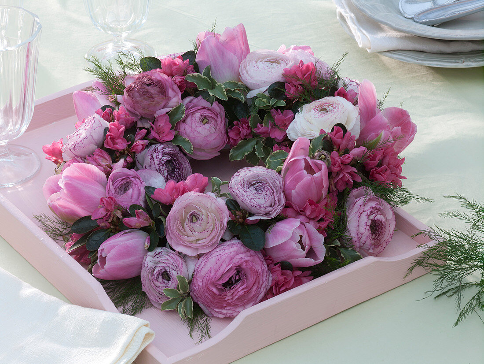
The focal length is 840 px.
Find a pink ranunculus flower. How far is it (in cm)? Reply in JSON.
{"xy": [229, 280], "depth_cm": 66.6}
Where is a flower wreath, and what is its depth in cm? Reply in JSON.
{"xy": [264, 201], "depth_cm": 67.6}
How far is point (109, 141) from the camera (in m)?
0.74
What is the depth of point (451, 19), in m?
1.00
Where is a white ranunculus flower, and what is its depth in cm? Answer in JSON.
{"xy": [324, 118], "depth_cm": 73.6}
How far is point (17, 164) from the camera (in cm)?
83.1
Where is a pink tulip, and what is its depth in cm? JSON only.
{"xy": [383, 121], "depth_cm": 74.1}
